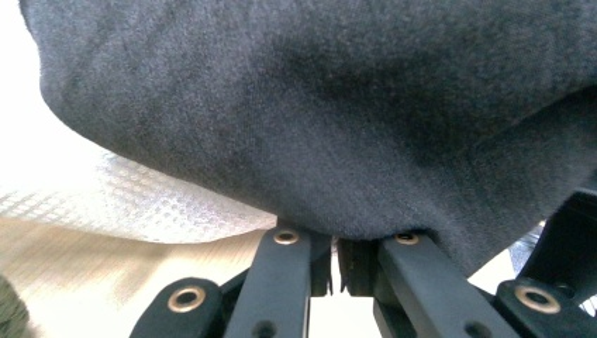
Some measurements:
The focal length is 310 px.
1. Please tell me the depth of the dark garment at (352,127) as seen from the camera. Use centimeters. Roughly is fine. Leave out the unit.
7
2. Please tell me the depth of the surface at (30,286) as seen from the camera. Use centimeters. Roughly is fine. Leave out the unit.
12
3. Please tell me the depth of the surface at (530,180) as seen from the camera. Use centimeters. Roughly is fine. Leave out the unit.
7
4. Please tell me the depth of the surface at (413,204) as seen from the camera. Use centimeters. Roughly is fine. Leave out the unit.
7
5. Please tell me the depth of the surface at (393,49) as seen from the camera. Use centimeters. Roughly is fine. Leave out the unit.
6
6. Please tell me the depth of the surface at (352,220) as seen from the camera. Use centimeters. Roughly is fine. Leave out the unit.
7
